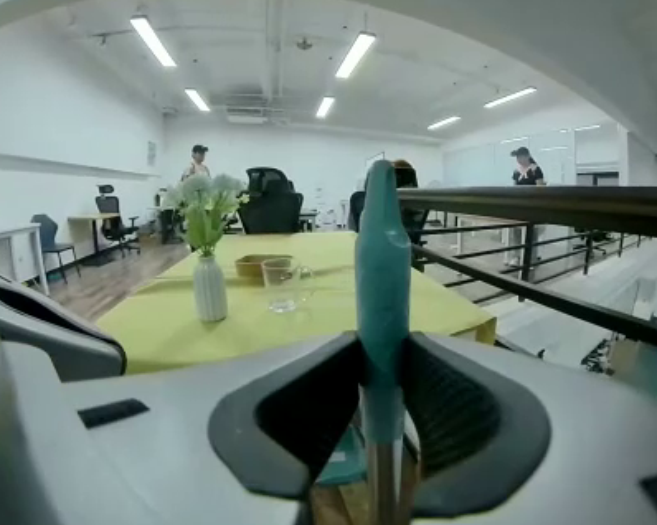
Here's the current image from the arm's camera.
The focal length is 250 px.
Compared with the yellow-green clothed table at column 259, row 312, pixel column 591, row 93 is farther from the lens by 0.73 meters.
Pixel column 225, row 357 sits 0.39 meters from the camera.
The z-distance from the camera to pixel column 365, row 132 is 5.63 meters.
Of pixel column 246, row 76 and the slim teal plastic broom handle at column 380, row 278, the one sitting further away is pixel column 246, row 76.
